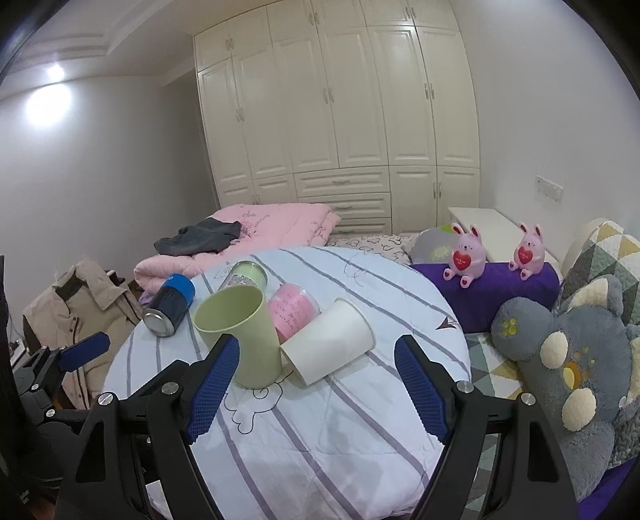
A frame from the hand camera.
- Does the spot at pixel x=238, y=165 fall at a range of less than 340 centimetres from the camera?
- Yep
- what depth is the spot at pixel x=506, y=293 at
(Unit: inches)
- 21.7 inches
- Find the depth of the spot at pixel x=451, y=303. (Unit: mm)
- 616 millimetres
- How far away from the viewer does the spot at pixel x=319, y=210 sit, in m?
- 1.550 metres
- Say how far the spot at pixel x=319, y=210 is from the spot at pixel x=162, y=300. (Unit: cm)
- 131.0 centimetres
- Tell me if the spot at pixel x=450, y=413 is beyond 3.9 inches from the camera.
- Nope
